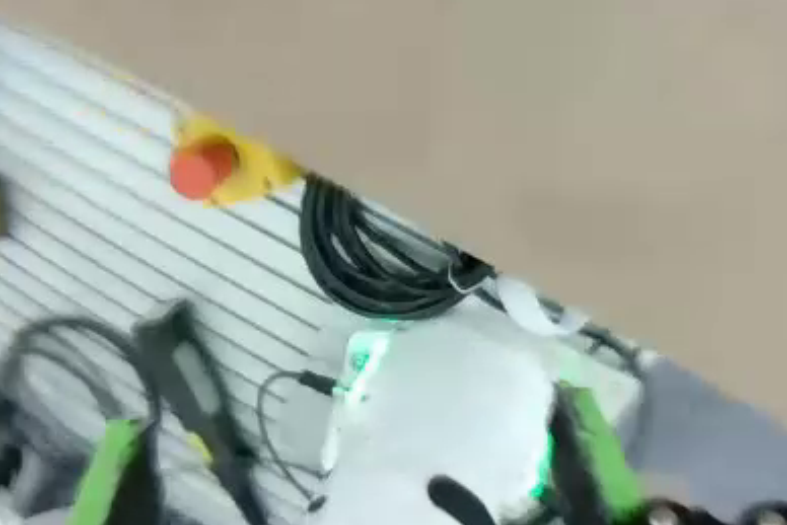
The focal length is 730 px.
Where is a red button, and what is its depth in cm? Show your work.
Pixel: (205, 163)
Endpoints: (177, 191), (224, 141)
Span in pixels = √((224 - 177)² + (191 - 141)²) = 69 px
Physical span ≈ 4.7 cm
Distance = focal length × physical span / span in pixels = 730 × 4.7 / 69 = 49.7 cm
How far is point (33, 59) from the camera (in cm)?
60.5
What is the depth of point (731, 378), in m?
0.37
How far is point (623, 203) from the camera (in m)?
0.36
